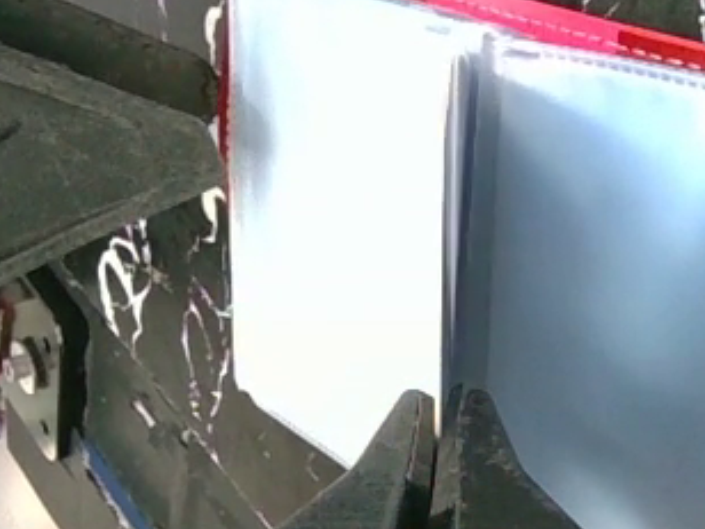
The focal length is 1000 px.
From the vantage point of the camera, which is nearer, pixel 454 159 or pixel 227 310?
pixel 454 159

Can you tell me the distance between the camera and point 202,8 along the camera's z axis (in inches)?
9.04

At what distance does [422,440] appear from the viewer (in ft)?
0.384

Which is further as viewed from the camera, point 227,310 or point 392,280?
point 227,310

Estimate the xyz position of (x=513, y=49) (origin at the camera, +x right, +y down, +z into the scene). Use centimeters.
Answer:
(2.4, -3.1, 14.4)

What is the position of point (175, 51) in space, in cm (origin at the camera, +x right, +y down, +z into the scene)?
(-3.7, -4.6, 22.4)

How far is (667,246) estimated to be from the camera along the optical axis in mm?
128

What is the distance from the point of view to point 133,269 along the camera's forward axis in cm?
29.1

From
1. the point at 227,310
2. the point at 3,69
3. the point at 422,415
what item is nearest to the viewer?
the point at 422,415

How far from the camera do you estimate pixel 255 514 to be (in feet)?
0.894

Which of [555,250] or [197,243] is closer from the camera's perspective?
[555,250]

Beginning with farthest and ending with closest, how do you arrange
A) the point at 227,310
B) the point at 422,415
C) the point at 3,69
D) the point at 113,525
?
1. the point at 113,525
2. the point at 227,310
3. the point at 3,69
4. the point at 422,415

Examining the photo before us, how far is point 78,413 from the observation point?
14.20 inches

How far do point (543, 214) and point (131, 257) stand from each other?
172 millimetres

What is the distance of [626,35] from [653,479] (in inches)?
2.50

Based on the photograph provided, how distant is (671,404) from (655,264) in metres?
0.020

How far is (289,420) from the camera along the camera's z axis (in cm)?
21.5

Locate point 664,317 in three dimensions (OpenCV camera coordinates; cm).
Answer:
(4.2, 0.7, 13.0)

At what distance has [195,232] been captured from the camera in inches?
10.13

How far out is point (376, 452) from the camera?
4.44 inches

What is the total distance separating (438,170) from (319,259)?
42 millimetres

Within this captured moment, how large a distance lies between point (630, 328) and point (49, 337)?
253 mm

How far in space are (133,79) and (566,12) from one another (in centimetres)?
10.5
